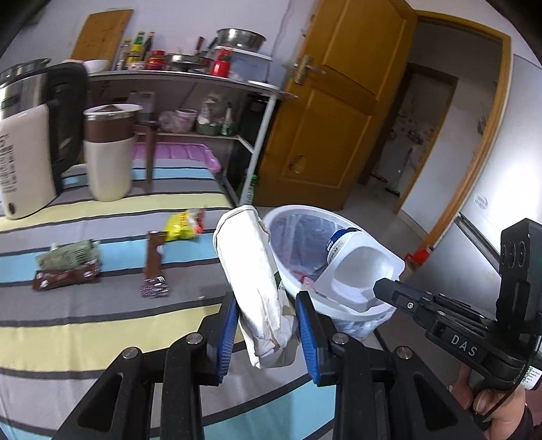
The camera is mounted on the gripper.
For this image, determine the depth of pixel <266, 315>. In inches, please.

About 3.8 in

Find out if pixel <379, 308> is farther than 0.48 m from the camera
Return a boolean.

False

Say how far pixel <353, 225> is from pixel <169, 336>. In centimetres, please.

About 37.3 cm

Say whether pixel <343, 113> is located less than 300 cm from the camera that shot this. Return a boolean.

True

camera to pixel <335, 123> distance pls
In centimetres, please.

About 124.2 cm

